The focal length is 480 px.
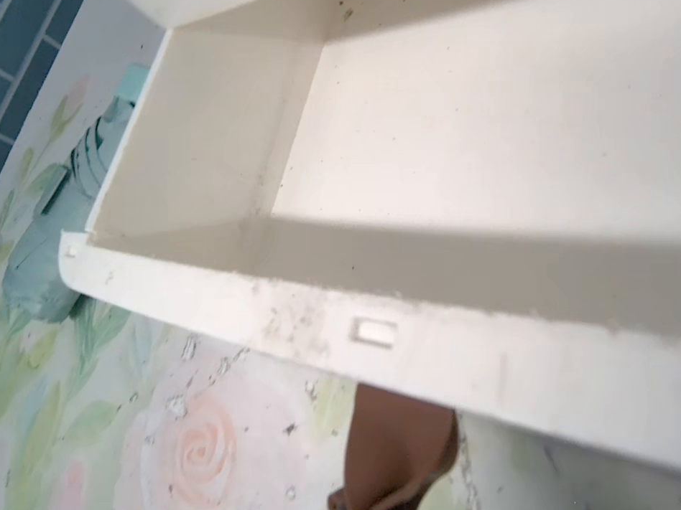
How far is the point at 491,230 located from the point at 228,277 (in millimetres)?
76

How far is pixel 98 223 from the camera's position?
0.17 metres

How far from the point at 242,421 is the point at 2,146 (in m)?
0.55

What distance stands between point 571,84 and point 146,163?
14.0 centimetres

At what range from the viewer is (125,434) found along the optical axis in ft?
0.80

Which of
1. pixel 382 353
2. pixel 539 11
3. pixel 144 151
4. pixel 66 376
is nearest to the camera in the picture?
pixel 382 353

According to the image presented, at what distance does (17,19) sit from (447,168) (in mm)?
628

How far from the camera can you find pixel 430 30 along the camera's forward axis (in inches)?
6.98

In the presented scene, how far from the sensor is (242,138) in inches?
7.71

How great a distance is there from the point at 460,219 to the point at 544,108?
38 millimetres

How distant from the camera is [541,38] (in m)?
0.14

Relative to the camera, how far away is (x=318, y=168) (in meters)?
0.20

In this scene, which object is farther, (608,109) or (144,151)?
(144,151)

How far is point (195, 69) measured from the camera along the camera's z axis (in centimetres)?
17.7

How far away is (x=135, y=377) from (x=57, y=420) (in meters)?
0.07

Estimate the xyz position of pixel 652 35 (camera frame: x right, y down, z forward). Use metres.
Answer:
(0.082, -0.054, 0.122)

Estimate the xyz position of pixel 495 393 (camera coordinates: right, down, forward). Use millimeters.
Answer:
(23, 19, 72)

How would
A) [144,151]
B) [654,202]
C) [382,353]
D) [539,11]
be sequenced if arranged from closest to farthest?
1. [382,353]
2. [654,202]
3. [539,11]
4. [144,151]

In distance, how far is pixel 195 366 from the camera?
22.7 cm

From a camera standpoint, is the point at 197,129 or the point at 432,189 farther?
the point at 197,129

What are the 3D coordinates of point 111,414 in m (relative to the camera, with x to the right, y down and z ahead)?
(-0.117, 0.076, 0.255)

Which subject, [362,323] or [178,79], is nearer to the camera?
[362,323]

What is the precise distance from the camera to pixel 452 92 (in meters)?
0.16
